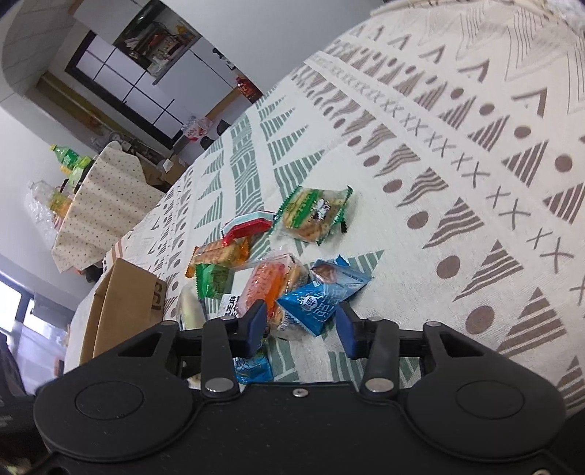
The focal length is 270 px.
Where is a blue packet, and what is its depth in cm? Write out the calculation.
Pixel: (311, 304)
Edge pixels: (296, 319), (347, 265)
Size in the image = √((347 − 296)² + (319 − 265)²) = 74 px
True size ≈ 5.5 cm
Depth = focal length × true size / size in the image = 270 × 5.5 / 74 = 20.1 cm
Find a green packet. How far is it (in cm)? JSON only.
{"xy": [210, 276], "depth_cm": 26.9}
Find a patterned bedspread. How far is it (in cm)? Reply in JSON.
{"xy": [448, 111], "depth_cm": 21.8}
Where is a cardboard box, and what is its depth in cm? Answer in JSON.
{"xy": [128, 299], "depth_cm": 33.2}
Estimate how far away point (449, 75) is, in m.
0.233
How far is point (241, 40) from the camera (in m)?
1.134
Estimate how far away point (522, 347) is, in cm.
9.6
